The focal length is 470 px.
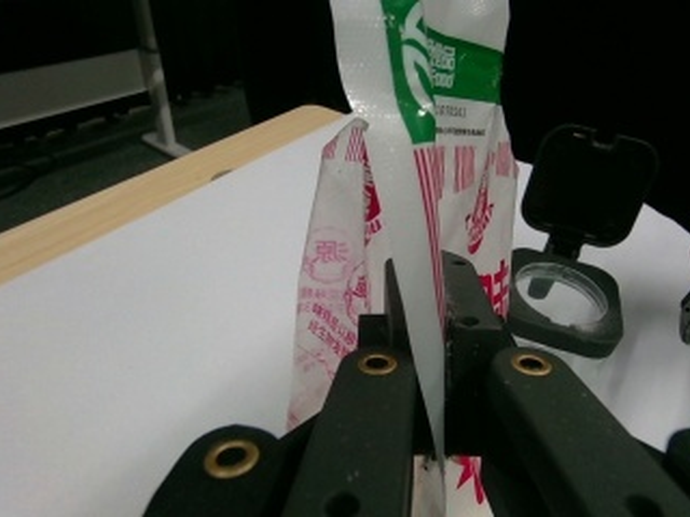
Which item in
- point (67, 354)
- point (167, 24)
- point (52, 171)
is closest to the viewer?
point (67, 354)

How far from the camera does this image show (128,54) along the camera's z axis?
1748 mm

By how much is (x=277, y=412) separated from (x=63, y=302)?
0.195 m

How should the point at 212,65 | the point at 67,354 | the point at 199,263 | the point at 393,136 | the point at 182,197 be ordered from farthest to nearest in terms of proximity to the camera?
the point at 212,65
the point at 182,197
the point at 199,263
the point at 67,354
the point at 393,136

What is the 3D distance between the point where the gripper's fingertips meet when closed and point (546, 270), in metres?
0.221

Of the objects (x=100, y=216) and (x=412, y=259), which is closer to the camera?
(x=412, y=259)

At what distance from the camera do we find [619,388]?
1.072ft

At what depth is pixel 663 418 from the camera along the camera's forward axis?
1.011ft

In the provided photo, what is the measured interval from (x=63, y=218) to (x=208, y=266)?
0.184m

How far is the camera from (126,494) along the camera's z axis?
26.5 centimetres

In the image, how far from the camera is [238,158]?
1.979ft

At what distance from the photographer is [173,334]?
35.4 centimetres

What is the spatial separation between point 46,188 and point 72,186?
0.082 metres

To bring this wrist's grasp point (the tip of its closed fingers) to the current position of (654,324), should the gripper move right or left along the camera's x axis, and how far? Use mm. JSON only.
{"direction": "right", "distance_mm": 246}

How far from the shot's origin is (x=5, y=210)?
1637 millimetres

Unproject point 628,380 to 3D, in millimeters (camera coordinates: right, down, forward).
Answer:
(213, 91, 333)

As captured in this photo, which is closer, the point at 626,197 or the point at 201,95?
the point at 626,197

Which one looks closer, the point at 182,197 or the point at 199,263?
the point at 199,263

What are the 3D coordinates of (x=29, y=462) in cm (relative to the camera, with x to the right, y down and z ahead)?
(-17.7, 11.5, 27.8)

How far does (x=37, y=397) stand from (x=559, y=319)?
0.327 metres

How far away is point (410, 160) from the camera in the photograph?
6.6 centimetres

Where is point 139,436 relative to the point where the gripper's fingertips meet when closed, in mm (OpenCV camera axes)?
(-142, 100, 179)

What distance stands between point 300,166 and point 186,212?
143 mm

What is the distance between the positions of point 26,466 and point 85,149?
1.970 m

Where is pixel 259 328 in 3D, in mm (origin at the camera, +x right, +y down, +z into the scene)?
(-63, 53, 361)

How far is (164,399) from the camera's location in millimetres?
311

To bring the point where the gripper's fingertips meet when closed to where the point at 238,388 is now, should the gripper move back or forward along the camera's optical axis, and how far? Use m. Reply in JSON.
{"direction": "forward", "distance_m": 0.206}
